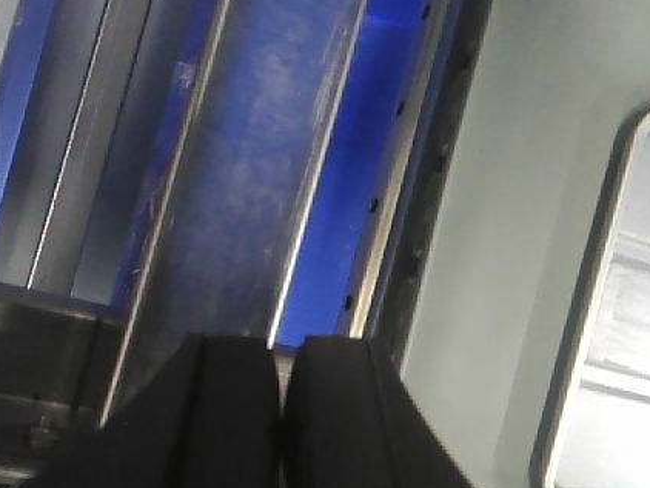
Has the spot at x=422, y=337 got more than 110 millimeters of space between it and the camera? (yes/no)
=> Yes.
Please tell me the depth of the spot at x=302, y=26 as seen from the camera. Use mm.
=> 218 millimeters.
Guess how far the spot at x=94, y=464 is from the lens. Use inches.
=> 3.1 inches.
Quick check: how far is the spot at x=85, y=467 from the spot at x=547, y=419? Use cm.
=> 22.1 centimeters.
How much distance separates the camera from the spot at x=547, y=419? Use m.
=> 0.272 meters.
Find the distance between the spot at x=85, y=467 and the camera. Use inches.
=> 3.1 inches.
